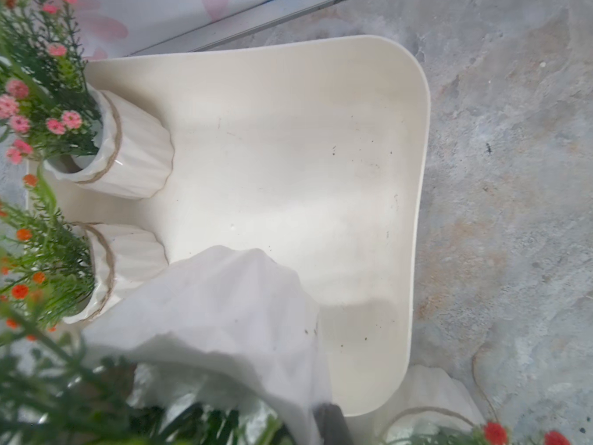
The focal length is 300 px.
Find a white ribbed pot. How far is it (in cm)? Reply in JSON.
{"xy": [129, 169], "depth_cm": 27.5}
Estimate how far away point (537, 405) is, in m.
0.24
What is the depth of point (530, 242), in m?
0.24
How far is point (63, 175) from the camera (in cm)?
24.7
